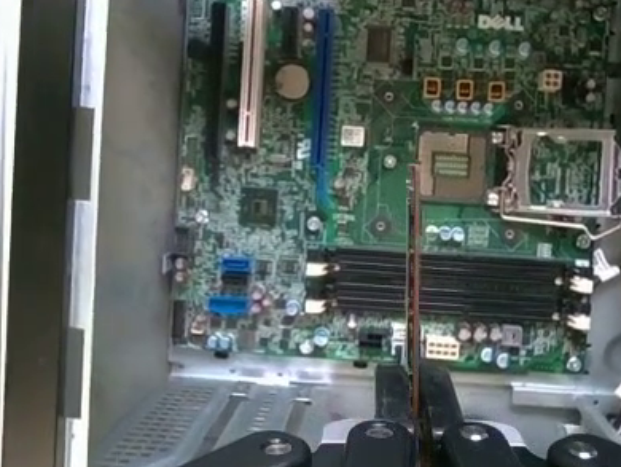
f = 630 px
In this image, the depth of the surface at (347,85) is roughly 35.9 centimetres.
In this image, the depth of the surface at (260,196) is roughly 37.0 centimetres.
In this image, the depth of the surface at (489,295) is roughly 35.7 centimetres.
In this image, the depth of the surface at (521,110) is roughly 34.8 centimetres.
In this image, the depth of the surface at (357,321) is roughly 36.7 centimetres.
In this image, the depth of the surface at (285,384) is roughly 39.0 centimetres.
